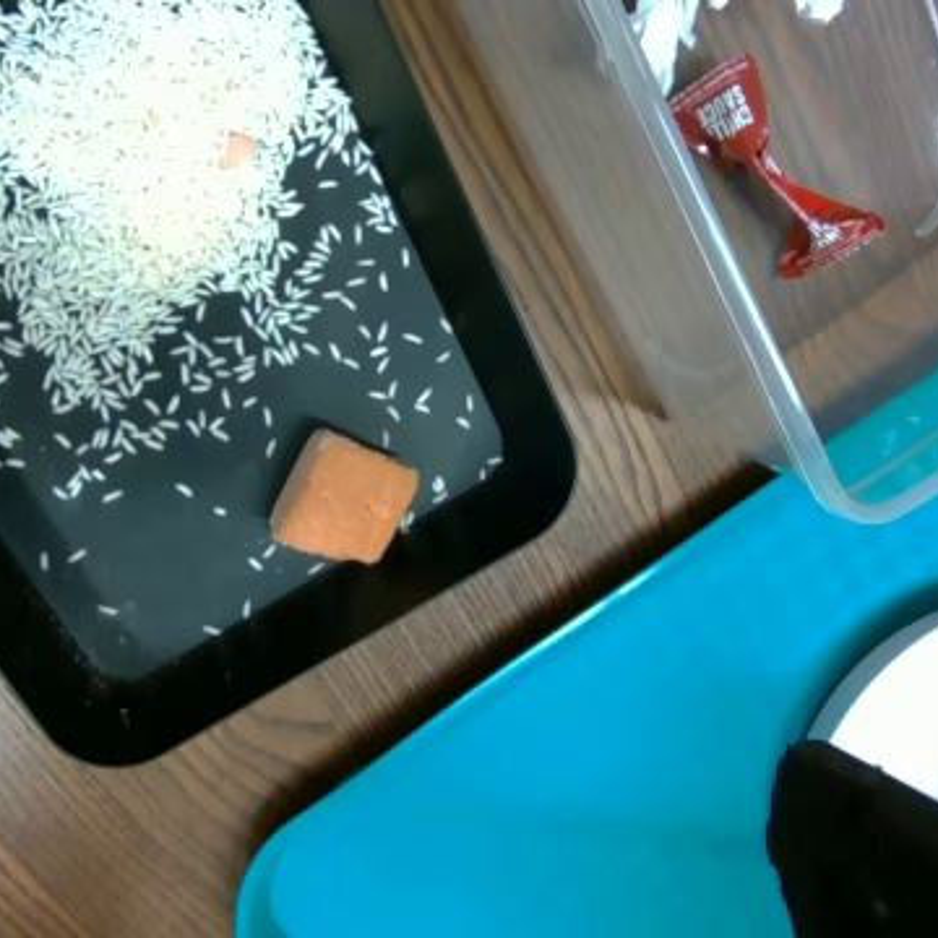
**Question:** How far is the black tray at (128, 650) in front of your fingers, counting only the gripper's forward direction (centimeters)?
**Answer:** about 16.5 centimeters

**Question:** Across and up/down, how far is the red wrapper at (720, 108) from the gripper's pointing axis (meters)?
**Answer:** 0.115 meters to the right / 0.058 meters up

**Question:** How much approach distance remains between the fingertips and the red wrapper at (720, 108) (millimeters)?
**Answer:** about 232 millimeters

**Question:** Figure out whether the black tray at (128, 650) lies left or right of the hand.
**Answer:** left

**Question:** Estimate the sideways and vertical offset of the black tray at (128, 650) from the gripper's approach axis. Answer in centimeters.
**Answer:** 8.4 centimeters to the left / 11.2 centimeters down

